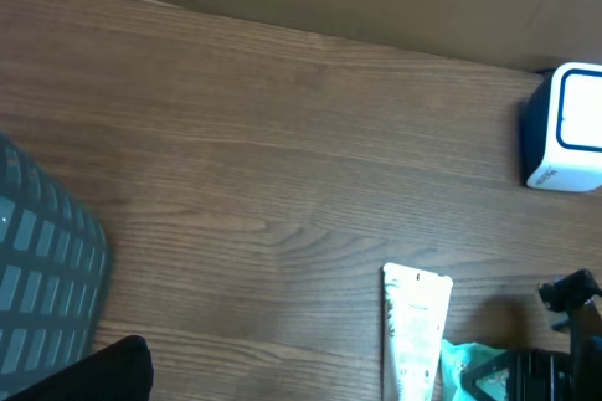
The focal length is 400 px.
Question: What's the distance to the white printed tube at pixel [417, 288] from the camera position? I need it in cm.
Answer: 41.9 centimeters.

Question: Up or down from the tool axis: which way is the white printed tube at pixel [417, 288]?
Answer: Down.

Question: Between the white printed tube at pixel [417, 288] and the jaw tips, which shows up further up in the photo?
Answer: The white printed tube at pixel [417, 288].

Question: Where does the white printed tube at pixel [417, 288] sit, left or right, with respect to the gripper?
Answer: Right.

